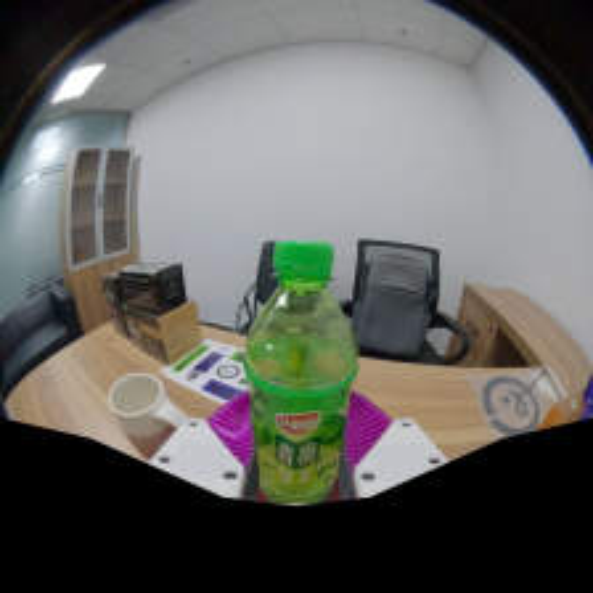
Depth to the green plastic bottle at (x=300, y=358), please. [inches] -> 3.4 inches from the camera.
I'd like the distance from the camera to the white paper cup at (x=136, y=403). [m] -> Maybe 0.201 metres.
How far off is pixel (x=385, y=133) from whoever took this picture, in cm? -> Approximately 104.3 centimetres.
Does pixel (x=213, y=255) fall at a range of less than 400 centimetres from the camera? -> Yes.
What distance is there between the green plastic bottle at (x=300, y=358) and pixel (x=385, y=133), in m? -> 1.465 metres
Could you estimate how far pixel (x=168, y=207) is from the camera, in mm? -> Close to 1670 millimetres.
